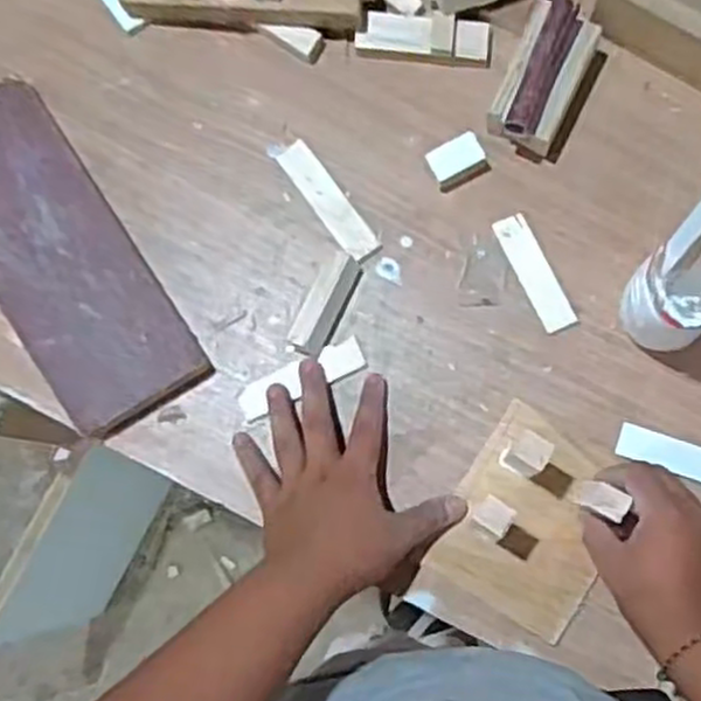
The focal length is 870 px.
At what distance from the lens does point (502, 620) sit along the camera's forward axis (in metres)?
0.578

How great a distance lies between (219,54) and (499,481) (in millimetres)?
364

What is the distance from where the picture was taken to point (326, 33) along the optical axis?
66.9 cm

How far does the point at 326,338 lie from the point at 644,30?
31.8cm

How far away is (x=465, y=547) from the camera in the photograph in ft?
1.920

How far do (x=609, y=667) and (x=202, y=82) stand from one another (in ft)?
1.664

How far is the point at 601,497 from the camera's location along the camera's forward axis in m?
0.524

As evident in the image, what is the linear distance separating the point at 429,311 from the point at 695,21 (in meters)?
0.276

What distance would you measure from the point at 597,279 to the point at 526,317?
0.198ft

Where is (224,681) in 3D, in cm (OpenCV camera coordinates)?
(-6.0, 16.8, 44.3)

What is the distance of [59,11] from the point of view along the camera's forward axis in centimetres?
70.1

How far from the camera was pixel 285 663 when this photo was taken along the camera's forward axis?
479 mm

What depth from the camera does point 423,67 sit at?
66.3cm

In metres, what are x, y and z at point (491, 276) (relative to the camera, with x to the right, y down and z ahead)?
(0.105, -0.052, 0.628)

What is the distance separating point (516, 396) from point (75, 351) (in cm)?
29.9

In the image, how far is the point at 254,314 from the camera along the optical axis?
64.4cm

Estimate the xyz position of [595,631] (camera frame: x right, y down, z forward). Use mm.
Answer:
(181, 208, 605)

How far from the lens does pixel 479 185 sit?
0.642 metres
